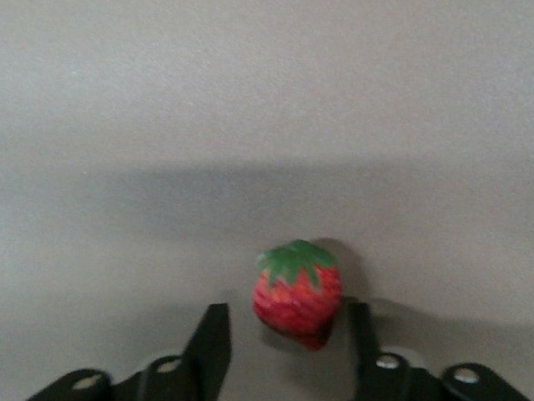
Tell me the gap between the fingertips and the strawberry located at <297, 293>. 27 mm.
